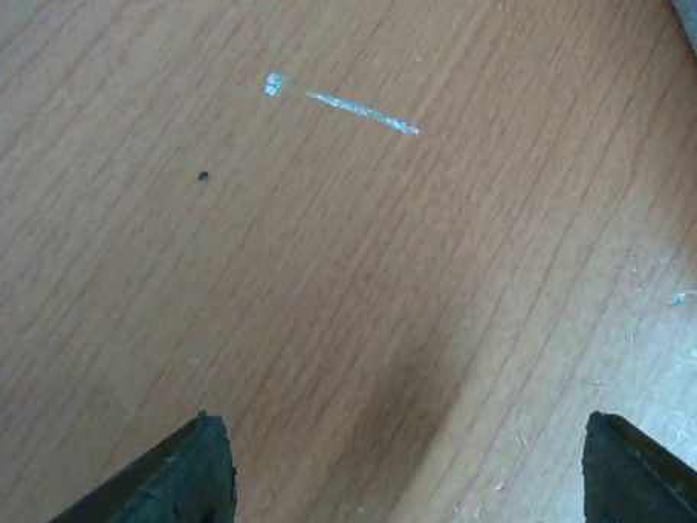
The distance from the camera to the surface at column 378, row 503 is 12.0 cm.
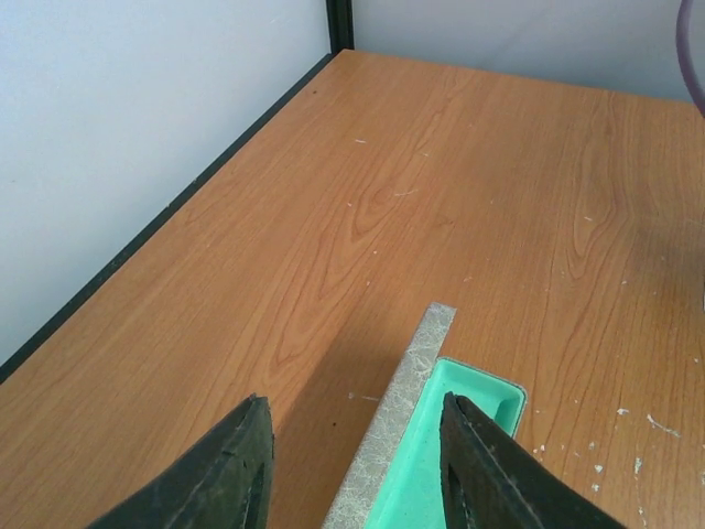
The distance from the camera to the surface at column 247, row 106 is 56.2 cm.
